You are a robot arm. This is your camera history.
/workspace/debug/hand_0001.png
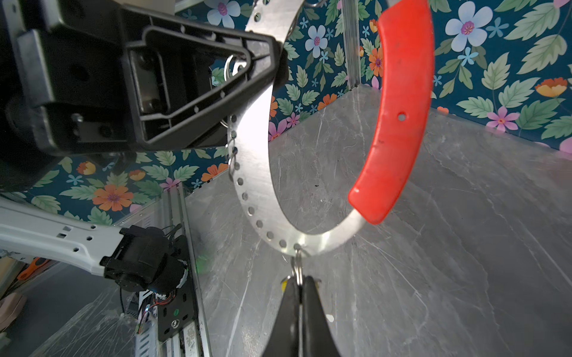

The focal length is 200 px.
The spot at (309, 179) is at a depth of 51.6cm.
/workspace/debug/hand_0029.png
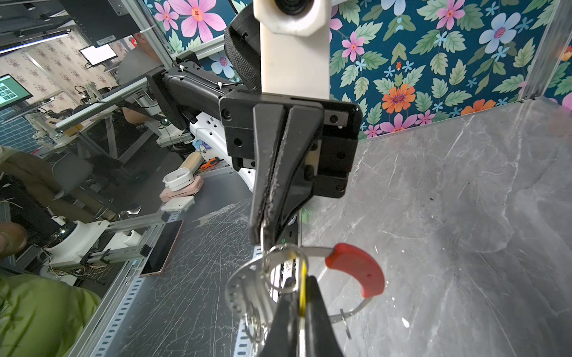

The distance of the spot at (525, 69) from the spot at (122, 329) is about 128.6cm.
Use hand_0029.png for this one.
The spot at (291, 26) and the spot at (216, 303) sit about 53.3cm from each other.
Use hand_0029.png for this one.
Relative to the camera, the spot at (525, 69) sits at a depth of 59.4cm.
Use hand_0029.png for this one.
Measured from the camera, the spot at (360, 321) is 35.9cm away.
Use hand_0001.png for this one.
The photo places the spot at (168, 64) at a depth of 10.5cm.
